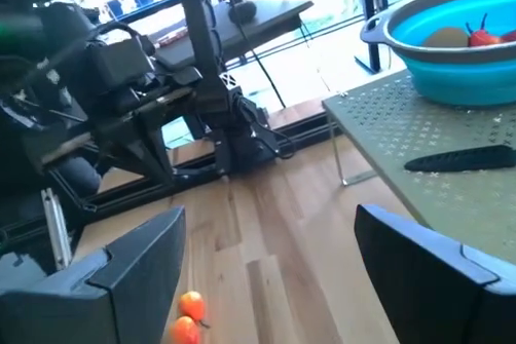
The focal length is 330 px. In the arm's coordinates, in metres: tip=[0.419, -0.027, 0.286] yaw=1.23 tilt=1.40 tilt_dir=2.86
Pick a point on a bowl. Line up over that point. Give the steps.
Bowl: at (502, 73)
Spot straight below the gripper: below the image
Error right in the image ≈ 0.195 m
Error up in the image ≈ 0.196 m
Image right, in the arm's axes = (cos(yaw), sin(yaw)) = (cos(1.23), sin(1.23)) = (0.334, 0.942)
Image up, in the arm's axes = (-sin(yaw), cos(yaw)) = (-0.942, 0.334)
Move = error right × image right + error up × image up = 0.195 × (0.334, 0.942) + 0.196 × (-0.942, 0.334) = (-0.120, 0.249) m
Goal = tip + move = (0.419, -0.027) + (-0.120, 0.249) = (0.299, 0.222) m
Length of the move = √((-0.120)² + 0.249²) = 0.276 m
Already lined up (within 0.02 m)? 0.276 ≥ 0.02, so no
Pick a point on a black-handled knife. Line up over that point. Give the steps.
Black-handled knife: at (495, 157)
Spot straight below the gripper: below the image
Error right in the image ≈ 0.162 m
Error up in the image ≈ 0.149 m
Image right, in the arm's axes = (cos(yaw), sin(yaw)) = (cos(1.23), sin(1.23)) = (0.334, 0.942)
Image up, in the arm's axes = (-sin(yaw), cos(yaw)) = (-0.942, 0.334)
Move = error right × image right + error up × image up = 0.162 × (0.334, 0.942) + 0.149 × (-0.942, 0.334) = (-0.086, 0.202) m
Goal = tip + move = (0.419, -0.027) + (-0.086, 0.202) = (0.333, 0.175) m
Length of the move = √((-0.086)² + 0.202²) = 0.220 m
Already lined up (within 0.02 m)? 0.220 ≥ 0.02, so no
